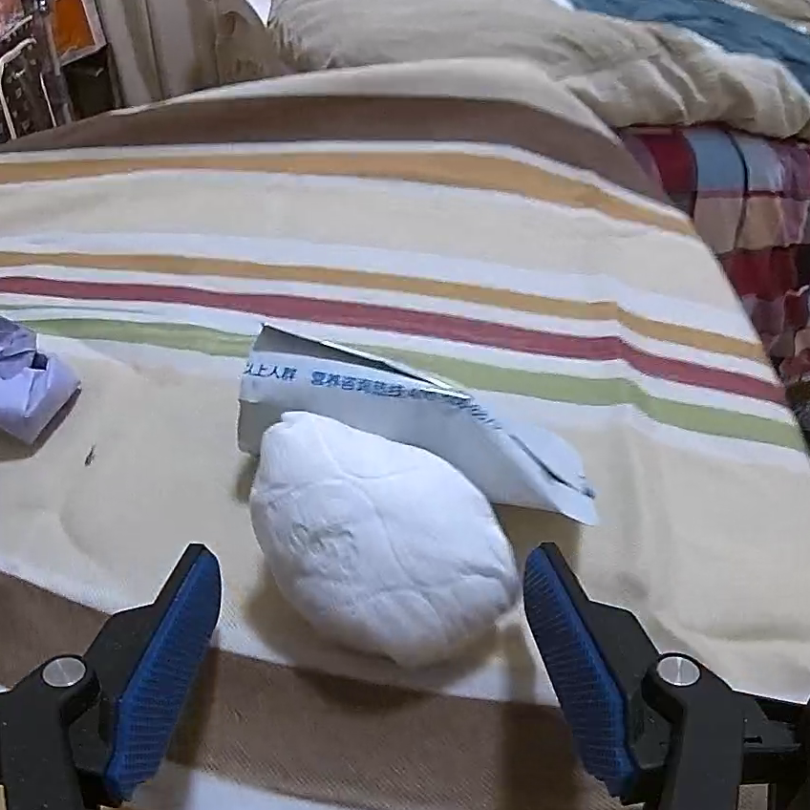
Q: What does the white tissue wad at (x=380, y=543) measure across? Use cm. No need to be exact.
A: 6 cm
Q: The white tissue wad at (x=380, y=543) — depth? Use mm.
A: 107 mm
